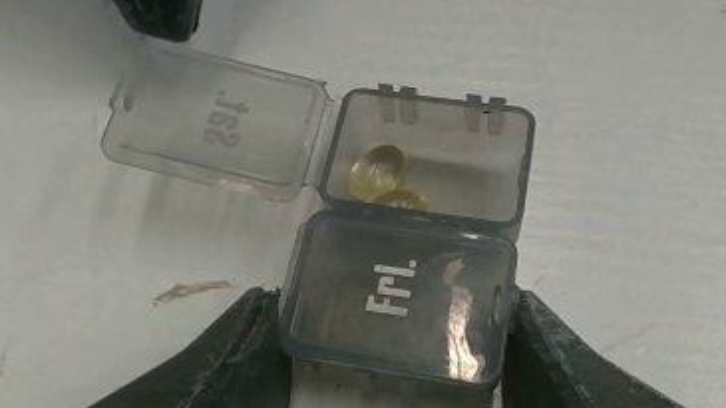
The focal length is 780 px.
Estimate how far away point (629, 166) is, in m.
0.17
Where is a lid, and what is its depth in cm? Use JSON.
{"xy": [390, 297], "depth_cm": 13.3}
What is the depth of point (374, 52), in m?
0.19
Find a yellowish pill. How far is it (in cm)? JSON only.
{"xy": [378, 174], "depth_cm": 14.6}
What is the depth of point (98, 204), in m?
0.17
